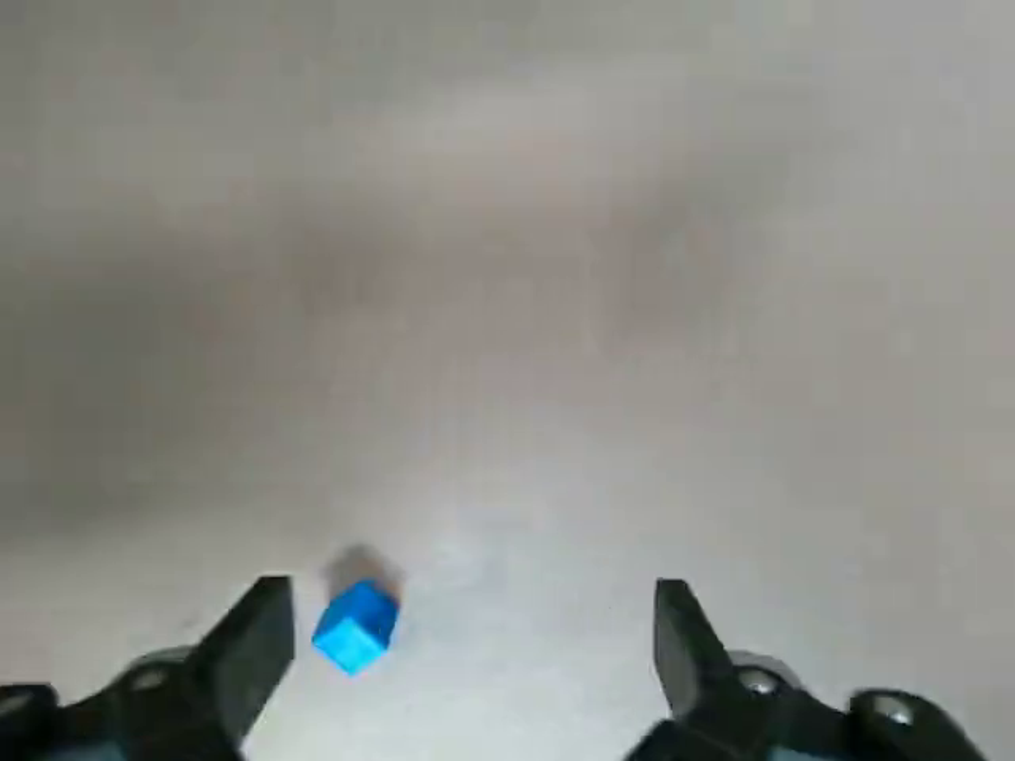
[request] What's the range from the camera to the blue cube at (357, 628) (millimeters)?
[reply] roughly 215 millimetres
